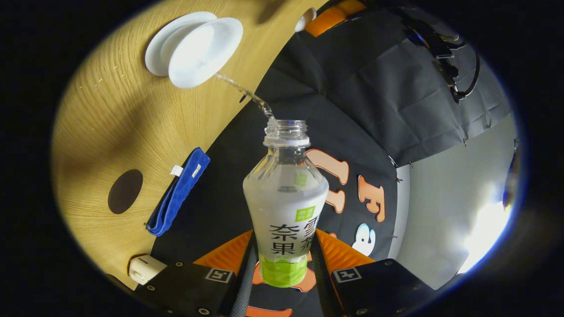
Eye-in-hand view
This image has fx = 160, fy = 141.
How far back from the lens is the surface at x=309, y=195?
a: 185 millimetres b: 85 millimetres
b: 85 millimetres
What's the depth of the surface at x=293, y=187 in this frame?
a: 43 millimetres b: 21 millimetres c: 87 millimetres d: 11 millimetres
c: 87 millimetres
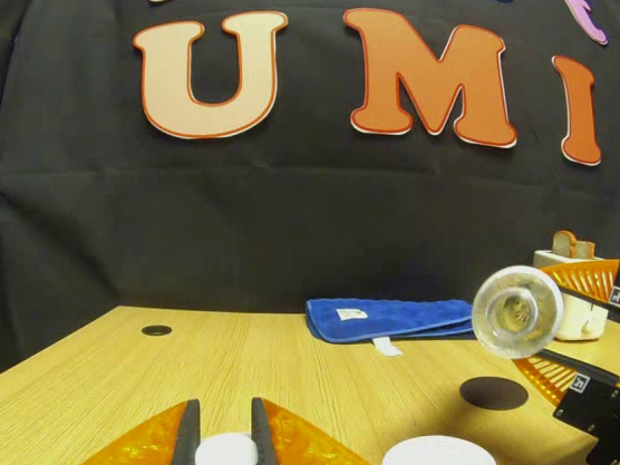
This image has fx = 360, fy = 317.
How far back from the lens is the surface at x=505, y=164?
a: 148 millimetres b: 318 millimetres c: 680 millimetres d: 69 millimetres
c: 680 millimetres
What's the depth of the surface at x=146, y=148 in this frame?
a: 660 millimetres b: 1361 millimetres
a: 660 millimetres
